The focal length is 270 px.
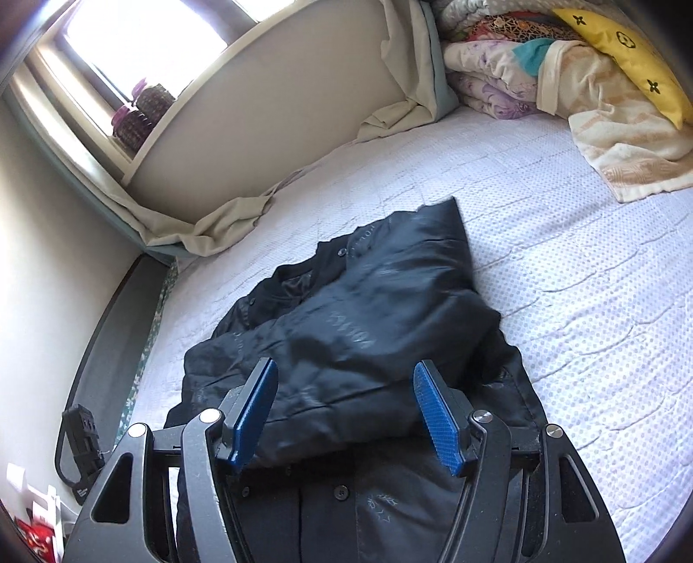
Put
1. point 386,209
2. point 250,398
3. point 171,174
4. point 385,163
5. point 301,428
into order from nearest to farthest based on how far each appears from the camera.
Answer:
point 250,398
point 301,428
point 386,209
point 385,163
point 171,174

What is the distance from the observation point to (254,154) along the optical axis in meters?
0.808

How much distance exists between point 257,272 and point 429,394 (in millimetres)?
555

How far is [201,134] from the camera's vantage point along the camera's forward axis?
0.719 meters

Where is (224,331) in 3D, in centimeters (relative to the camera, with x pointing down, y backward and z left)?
(6.6, -47.4, 22.6)

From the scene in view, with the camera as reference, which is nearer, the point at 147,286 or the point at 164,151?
the point at 164,151

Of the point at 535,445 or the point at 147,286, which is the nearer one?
the point at 535,445

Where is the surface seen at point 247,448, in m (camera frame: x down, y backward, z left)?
(0.049, -0.072, 0.030)

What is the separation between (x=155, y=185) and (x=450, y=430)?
1208mm

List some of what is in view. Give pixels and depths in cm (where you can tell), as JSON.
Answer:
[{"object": "black jacket", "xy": [368, 312]}, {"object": "white bed", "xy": [563, 268], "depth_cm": 20.3}]

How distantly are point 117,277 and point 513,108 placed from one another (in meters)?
1.482

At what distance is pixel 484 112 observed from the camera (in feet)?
1.492

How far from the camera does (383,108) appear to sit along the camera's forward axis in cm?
68.1

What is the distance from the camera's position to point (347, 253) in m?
0.374

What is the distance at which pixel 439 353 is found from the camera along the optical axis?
0.576 ft

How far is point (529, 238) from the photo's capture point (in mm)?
248

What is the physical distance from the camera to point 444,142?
468mm

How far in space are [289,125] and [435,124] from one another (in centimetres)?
47.7
